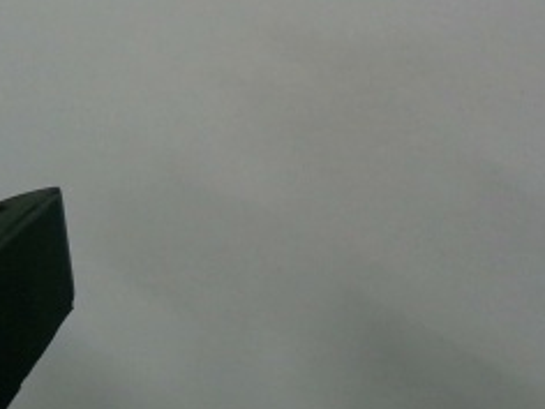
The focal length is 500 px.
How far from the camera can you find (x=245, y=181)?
172mm

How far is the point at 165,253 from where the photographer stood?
0.539 ft

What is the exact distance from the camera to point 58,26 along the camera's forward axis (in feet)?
0.691

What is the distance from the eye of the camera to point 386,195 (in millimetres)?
165

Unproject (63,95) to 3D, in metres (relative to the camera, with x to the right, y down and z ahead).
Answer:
(-0.083, -0.043, 0.195)

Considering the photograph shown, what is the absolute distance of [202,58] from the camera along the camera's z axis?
0.195 meters

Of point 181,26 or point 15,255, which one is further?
point 181,26

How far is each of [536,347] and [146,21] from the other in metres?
0.184

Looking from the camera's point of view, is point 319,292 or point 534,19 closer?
point 319,292

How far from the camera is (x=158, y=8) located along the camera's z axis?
0.687ft

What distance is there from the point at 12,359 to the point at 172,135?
12.0 centimetres

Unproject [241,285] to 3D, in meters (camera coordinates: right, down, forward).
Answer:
(-0.010, 0.025, 0.158)

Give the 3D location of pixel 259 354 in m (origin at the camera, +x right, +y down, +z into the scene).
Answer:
(-0.004, 0.044, 0.149)

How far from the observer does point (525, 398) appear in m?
0.137

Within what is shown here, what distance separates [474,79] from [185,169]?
0.355ft

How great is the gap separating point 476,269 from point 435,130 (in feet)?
0.163

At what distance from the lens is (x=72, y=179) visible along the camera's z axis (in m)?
0.179

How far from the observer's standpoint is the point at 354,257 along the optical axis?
0.157 m

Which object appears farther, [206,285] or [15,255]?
[206,285]

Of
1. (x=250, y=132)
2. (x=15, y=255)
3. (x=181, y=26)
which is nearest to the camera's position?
(x=15, y=255)

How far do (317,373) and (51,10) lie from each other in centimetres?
18.6

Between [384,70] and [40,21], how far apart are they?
14.8 cm

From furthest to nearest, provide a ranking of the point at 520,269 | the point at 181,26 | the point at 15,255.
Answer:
1. the point at 181,26
2. the point at 520,269
3. the point at 15,255
